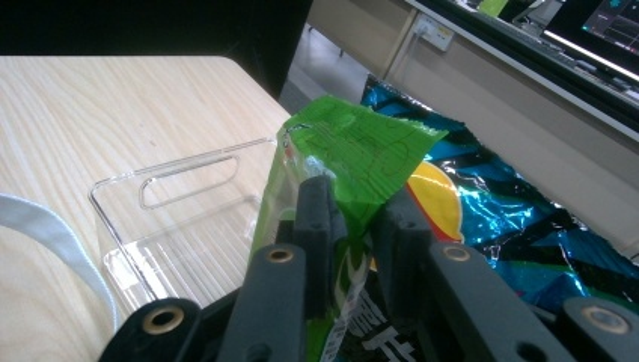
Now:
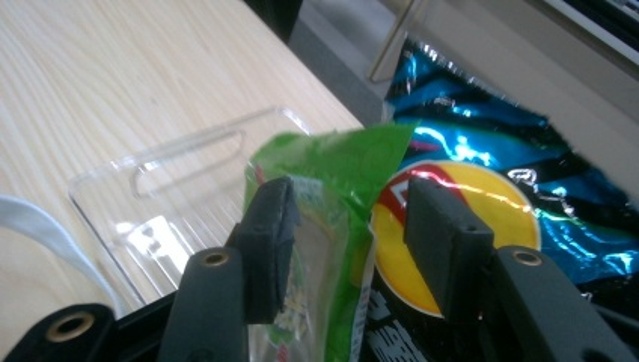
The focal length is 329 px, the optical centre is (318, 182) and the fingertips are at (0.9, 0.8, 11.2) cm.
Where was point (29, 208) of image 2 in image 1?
[45, 213]
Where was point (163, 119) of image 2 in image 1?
[159, 158]
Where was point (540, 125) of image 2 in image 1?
[460, 129]
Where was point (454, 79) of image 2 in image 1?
[402, 103]
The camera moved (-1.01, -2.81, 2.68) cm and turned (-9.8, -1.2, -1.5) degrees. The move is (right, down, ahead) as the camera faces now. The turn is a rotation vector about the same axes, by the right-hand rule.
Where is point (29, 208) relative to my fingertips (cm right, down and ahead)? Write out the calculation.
In image 1: (45, 213)
Lens distortion: small
Without the rotation = (45, 213) rotated by (9.8, 1.2, 1.5) degrees = (56, 150)
Disparity in y = 150 - 208 = -58 px
Pixels from centre = 150 - 182 = -32 px
Depth = (focal length × move down - pixels from centre × move ahead) / disparity = (329 × (-2.81) - (-32) × 2.68) / (-58) = (-924.49 - (-85.76)) / (-58) = -838.73 / (-58) = 14.5 cm
Right of the camera ≈ -12.9 cm
Down from the camera ≈ 1.2 cm
Offset = (right, down, depth) - fingertips = (-12.9, 1.2, 14.5) - (0.9, 0.8, 11.2) = (-13.8, 0.4, 3.3) cm
Between the fingers? no
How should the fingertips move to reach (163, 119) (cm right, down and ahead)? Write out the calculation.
In image 1: (159, 158)
Lens distortion: small
Without the rotation = (159, 158) rotated by (9.8, 1.2, 1.5) degrees = (164, 96)
Disparity in y = 96 - 119 = -23 px
Pixels from centre = 96 - 182 = -86 px
Depth = (focal length × move down - pixels from centre × move ahead) / disparity = (329 × (-2.81) - (-86) × 2.68) / (-23) = (-924.49 - (-230.48)) / (-23) = -694.01 / (-23) = 30.2 cm
Right of the camera ≈ -14.4 cm
Down from the camera ≈ -5.8 cm
Offset = (right, down, depth) - fingertips = (-14.4, -5.8, 30.2) - (0.9, 0.8, 11.2) = (-15.3, -6.6, 19.0) cm
Between the fingers? no
